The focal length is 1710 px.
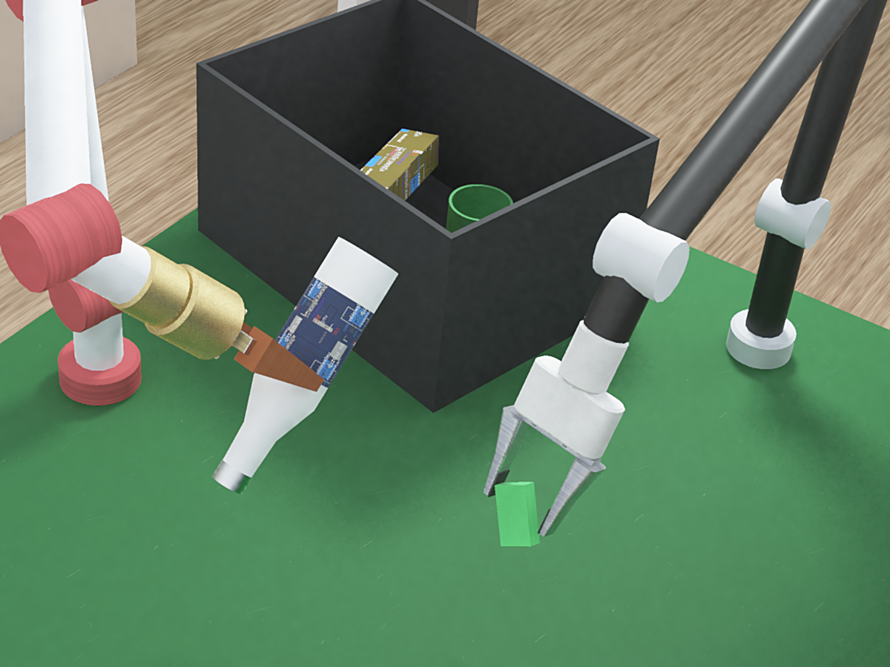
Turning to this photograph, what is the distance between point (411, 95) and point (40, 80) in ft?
2.47

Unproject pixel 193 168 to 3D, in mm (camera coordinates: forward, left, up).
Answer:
(3260, 478, 314)

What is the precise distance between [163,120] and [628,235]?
7.059 feet

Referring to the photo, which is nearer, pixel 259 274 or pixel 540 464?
pixel 540 464

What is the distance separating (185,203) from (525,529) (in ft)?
5.99

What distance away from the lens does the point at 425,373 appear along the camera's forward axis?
1.74 m

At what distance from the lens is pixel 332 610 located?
1534 millimetres

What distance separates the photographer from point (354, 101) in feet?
6.66

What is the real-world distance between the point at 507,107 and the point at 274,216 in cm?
30.3

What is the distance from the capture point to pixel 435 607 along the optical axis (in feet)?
5.07

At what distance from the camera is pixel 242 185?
73.07 inches

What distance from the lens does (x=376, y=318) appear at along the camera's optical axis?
1763mm

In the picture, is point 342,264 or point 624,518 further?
point 624,518

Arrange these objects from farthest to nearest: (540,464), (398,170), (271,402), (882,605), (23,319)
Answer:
(23,319) → (398,170) → (540,464) → (882,605) → (271,402)

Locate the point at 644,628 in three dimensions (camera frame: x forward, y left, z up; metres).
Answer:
(1.547, -0.180, -0.267)

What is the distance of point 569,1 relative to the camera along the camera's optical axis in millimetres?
3915

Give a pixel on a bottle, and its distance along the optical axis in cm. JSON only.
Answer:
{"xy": [315, 345], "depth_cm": 143.7}

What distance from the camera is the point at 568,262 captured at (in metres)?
1.79
